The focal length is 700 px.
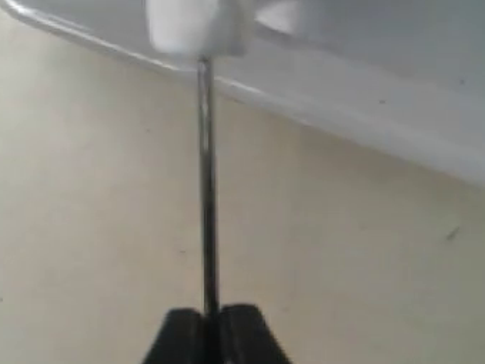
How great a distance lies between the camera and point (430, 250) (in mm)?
180

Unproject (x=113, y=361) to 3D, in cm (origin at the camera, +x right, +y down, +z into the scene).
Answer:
(-4.2, 5.9, 22.9)

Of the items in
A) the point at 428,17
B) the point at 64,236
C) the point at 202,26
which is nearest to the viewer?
the point at 202,26

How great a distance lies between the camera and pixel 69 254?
233 millimetres

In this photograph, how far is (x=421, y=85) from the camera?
17.5cm

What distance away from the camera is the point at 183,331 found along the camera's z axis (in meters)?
0.105

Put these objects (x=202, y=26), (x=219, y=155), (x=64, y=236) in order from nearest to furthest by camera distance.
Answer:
(x=202, y=26)
(x=219, y=155)
(x=64, y=236)

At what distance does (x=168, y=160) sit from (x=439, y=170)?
0.262ft

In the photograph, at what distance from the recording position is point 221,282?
208 millimetres

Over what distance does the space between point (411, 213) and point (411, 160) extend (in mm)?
14

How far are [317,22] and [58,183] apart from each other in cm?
10.3

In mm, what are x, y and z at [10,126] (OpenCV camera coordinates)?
(-80, -19, 240)

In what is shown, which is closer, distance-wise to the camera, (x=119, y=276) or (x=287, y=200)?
(x=287, y=200)

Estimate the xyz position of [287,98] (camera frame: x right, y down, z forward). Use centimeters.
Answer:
(1.2, -2.2, 19.0)

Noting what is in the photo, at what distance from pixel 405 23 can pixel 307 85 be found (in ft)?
0.096

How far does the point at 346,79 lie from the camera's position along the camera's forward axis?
0.183m

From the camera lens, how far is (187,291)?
0.701 feet

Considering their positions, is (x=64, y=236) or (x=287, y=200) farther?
(x=64, y=236)

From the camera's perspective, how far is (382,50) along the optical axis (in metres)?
0.179

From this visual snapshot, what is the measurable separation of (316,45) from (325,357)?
8.5cm

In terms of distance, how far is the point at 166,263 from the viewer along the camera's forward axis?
0.216 m

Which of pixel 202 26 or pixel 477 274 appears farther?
pixel 477 274
